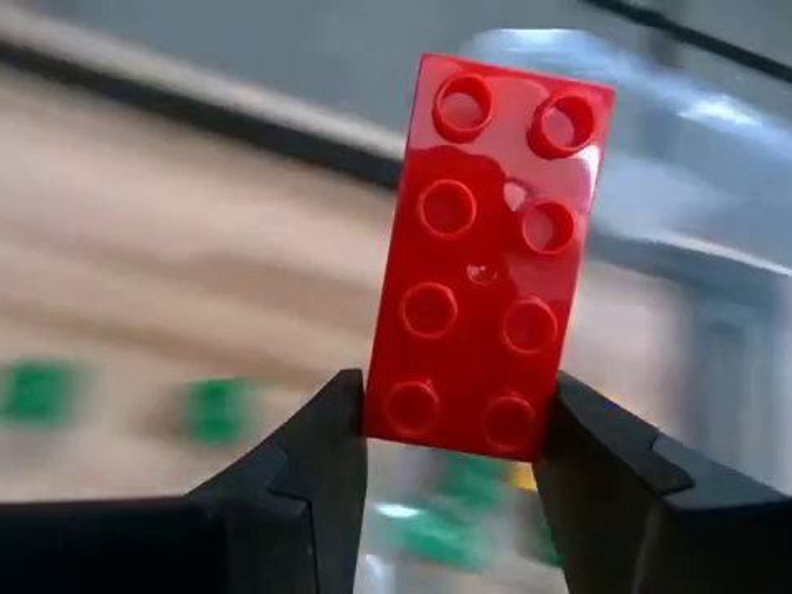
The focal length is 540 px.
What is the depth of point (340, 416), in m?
0.08
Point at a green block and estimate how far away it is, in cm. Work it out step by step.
Pixel: (218, 396)
Edges: (217, 380), (217, 443)
Apparent span = 443 - 380 = 63 px
True span: about 3.4 cm
Depth = focal length * true span / apparent span = 540 * 3.4 / 63 = 29.1 cm
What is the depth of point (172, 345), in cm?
30.2
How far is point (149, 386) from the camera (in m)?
0.29
